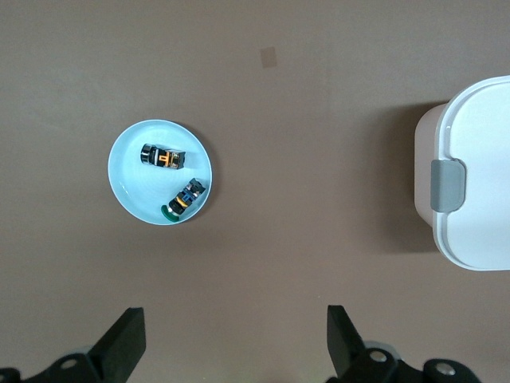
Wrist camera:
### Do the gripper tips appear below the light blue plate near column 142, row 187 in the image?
yes

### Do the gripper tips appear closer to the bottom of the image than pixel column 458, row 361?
no

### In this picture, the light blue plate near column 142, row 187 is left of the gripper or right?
left

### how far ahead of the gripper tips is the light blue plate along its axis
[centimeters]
40.1 cm

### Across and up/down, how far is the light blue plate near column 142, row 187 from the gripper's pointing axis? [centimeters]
left: 20.0 cm / up: 4.1 cm

